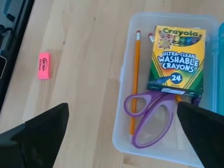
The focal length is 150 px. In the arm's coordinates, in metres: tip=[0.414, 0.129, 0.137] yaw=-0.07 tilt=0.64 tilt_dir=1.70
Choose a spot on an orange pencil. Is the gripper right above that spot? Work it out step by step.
Orange pencil: pixel (136, 79)
Where the gripper would land: (128, 118)
Offset right in the image ≈ 0.014 m
Offset up in the image ≈ 0.062 m
Image right, in the arm's axes = (cos(yaw), sin(yaw)) = (cos(-0.07), sin(-0.07)) = (0.998, -0.070)
Image up, in the arm's axes = (-sin(yaw), cos(yaw)) = (0.070, 0.998)
Move = offset right × image right + offset up × image up = 0.014 × (0.998, -0.070) + 0.062 × (0.070, 0.998) = (0.018, 0.061) m
New position = tip + move = (0.414, 0.129) + (0.018, 0.061) = (0.432, 0.190) m
Distance to move = √(0.018² + 0.061²) = 0.064 m
Lined up (within 0.02 m)? 0.064 ≥ 0.02, so no
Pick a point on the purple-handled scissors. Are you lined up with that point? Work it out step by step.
Purple-handled scissors: pixel (150, 117)
Where the gripper would land: (128, 118)
Offset right in the image ≈ 0.032 m
Offset up in the image ≈ 0.001 m
Image right, in the arm's axes = (cos(yaw), sin(yaw)) = (cos(-0.07), sin(-0.07)) = (0.998, -0.070)
Image up, in the arm's axes = (-sin(yaw), cos(yaw)) = (0.070, 0.998)
Move = offset right × image right + offset up × image up = 0.032 × (0.998, -0.070) + 0.001 × (0.070, 0.998) = (0.032, -0.001) m
New position = tip + move = (0.414, 0.129) + (0.032, -0.001) = (0.446, 0.128) m
Distance to move = √(0.032² + (-0.001)²) = 0.032 m
Lined up (within 0.02 m)? 0.032 ≥ 0.02, so no
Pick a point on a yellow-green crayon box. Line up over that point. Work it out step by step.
Yellow-green crayon box: pixel (176, 58)
Where the gripper would land: (128, 118)
Offset right in the image ≈ 0.070 m
Offset up in the image ≈ 0.080 m
Image right, in the arm's axes = (cos(yaw), sin(yaw)) = (cos(-0.07), sin(-0.07)) = (0.998, -0.070)
Image up, in the arm's axes = (-sin(yaw), cos(yaw)) = (0.070, 0.998)
Move = offset right × image right + offset up × image up = 0.070 × (0.998, -0.070) + 0.080 × (0.070, 0.998) = (0.075, 0.075) m
New position = tip + move = (0.414, 0.129) + (0.075, 0.075) = (0.489, 0.204) m
Distance to move = √(0.075² + 0.075²) = 0.106 m
Already lined up (within 0.02 m)? 0.106 ≥ 0.02, so no
